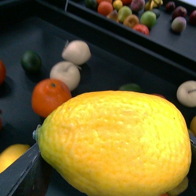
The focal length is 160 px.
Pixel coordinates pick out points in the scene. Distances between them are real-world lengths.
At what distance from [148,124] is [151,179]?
21mm

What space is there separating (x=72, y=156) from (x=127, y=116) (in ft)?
0.091

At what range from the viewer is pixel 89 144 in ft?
0.212

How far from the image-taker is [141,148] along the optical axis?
2.53 inches

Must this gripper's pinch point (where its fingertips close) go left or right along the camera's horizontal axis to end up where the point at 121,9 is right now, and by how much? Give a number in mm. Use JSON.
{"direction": "right", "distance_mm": 116}

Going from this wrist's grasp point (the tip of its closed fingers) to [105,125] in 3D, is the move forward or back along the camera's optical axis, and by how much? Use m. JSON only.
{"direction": "back", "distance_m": 0.033}

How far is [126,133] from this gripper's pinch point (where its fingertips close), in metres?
0.035

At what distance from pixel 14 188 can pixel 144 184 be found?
0.159ft

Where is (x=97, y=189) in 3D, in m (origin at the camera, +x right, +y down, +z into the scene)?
(0.000, 0.037, 0.064)

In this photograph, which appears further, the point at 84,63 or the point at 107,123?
the point at 84,63

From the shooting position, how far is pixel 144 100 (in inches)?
2.96

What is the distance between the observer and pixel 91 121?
0.068 meters

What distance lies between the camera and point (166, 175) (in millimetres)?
64

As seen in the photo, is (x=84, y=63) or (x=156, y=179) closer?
(x=156, y=179)

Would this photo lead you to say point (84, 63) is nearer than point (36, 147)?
No

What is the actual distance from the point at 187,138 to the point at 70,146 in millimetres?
54

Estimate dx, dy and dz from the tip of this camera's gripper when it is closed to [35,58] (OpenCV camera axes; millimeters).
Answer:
(-195, -142, 387)

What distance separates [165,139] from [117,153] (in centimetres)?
2.2

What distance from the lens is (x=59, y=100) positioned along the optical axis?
34.4cm

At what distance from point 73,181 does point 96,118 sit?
0.094 feet

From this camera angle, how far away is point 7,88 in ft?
1.468

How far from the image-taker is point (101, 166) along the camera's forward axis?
0.062 m

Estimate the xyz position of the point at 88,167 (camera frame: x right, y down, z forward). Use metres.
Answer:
(-0.004, 0.027, 0.063)

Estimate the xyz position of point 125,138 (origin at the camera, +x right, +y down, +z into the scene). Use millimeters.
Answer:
(11, 16, 65)

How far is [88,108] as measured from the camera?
7.2 cm
